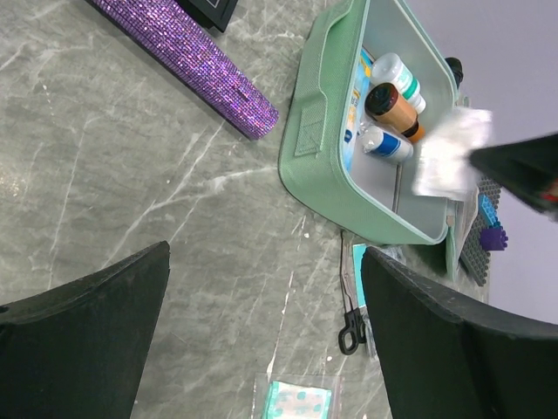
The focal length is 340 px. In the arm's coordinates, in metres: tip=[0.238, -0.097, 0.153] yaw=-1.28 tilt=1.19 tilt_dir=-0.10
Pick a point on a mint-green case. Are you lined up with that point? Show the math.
Mint-green case: at (355, 200)
Where the gripper would land if it went straight down: (138, 254)
Offset right in the image ≈ 0.170 m
Offset up in the image ≈ 0.055 m
Image right, in the arm's axes = (cos(yaw), sin(yaw)) = (cos(-1.28), sin(-1.28)) = (0.287, -0.958)
Image up, in the arm's axes = (-sin(yaw), cos(yaw)) = (0.958, 0.287)
Move = offset right × image right + offset up × image up = 0.170 × (0.287, -0.958) + 0.055 × (0.958, 0.287) = (0.101, -0.147) m
Target = tip + move = (0.238, -0.097) + (0.101, -0.147) = (0.339, -0.244) m
Distance to move = √(0.101² + (-0.147)²) = 0.178 m
Lined up (within 0.02 m)? 0.178 ≥ 0.02, so no
